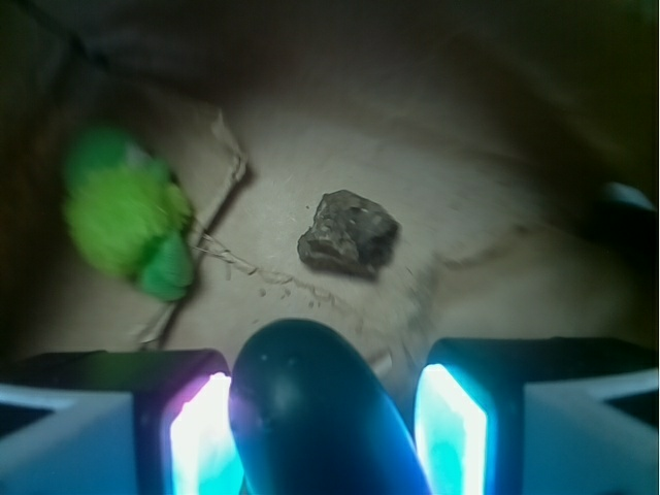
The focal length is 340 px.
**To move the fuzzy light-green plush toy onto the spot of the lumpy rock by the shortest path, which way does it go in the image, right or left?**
right

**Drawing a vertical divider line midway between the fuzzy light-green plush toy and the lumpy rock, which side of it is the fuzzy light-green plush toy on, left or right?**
left

